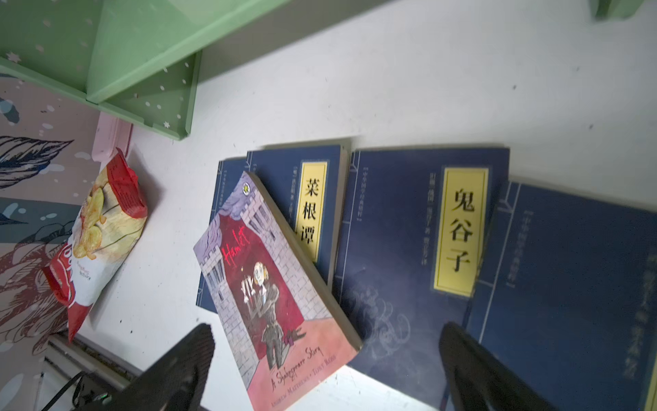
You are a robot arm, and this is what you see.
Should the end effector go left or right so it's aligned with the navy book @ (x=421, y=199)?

Right.

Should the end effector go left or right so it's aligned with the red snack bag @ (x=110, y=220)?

Left.

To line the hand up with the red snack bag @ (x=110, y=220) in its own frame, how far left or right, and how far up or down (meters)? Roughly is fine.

Left: 0.34m, down: 0.10m.

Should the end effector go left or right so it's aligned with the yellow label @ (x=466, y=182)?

Right.

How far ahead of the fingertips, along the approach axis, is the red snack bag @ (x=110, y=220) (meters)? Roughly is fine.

0.26m.

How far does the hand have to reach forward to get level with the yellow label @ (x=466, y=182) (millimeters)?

106mm.

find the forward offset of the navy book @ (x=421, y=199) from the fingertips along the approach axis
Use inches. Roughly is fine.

4in.

